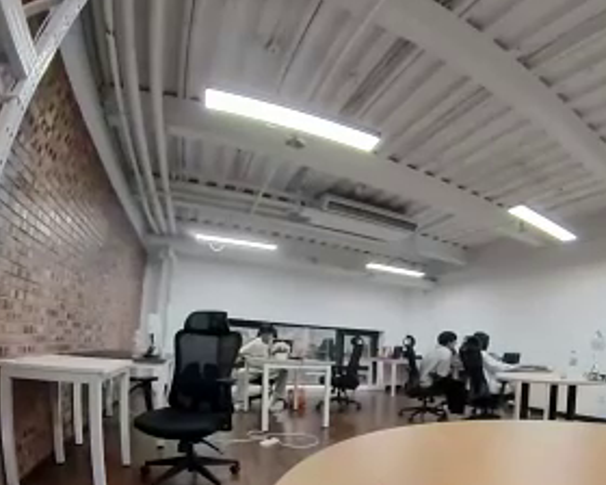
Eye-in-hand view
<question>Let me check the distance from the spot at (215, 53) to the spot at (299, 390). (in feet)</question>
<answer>Around 11.9 ft.</answer>
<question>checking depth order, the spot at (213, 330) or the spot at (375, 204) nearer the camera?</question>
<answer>The spot at (213, 330).</answer>
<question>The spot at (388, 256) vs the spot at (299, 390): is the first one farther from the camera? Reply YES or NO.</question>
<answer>YES.</answer>
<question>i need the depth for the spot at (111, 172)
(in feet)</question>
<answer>Around 9.4 ft.</answer>
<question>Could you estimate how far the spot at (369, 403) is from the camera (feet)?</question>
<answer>Around 13.3 ft.</answer>
